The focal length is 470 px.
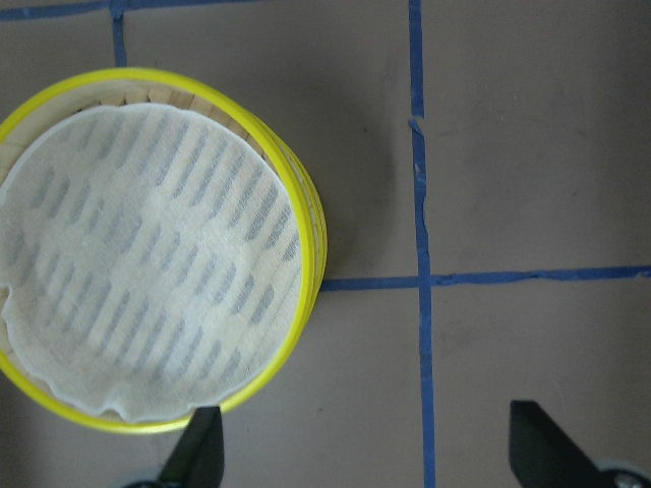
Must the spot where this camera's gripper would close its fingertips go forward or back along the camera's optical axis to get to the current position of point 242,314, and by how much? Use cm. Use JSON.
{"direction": "forward", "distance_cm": 15.5}

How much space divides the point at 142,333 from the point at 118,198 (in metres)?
0.093

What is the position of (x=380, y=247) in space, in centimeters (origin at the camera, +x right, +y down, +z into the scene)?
(4.1, 0.6, 39.5)

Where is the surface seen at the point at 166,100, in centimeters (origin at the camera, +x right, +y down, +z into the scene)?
(-10.3, -8.8, 29.3)

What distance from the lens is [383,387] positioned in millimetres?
408

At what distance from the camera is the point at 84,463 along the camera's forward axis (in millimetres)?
427

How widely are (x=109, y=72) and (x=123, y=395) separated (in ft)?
0.691

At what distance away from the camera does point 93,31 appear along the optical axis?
15.24 inches

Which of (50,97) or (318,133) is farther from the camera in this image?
(318,133)

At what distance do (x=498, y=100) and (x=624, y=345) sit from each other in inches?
9.09

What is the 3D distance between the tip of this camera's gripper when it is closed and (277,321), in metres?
0.158

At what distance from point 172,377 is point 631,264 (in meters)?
0.370

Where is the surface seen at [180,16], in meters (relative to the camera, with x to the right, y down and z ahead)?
(-0.123, -0.183, 0.383)

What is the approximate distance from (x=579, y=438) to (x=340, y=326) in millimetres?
228

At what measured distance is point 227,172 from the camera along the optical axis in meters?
0.299

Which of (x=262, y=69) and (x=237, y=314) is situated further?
(x=262, y=69)

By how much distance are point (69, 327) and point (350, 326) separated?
0.697ft

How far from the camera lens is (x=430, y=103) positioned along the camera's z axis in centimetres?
38.1

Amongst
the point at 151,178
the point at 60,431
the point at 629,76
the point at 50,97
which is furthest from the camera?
the point at 60,431

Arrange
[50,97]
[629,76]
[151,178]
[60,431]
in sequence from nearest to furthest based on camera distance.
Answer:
[50,97]
[151,178]
[629,76]
[60,431]

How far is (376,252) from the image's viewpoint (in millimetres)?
396

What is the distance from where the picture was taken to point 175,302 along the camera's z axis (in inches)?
12.49

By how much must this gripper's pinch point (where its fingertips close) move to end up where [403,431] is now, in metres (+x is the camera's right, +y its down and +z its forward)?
(0.052, 0.107, 0.251)

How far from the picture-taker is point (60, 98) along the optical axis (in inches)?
10.89

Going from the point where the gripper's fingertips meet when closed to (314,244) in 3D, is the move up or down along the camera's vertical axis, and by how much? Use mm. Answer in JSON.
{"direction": "up", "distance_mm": 58}

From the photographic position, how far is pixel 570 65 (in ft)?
1.223

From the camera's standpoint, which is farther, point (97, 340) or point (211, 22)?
point (211, 22)
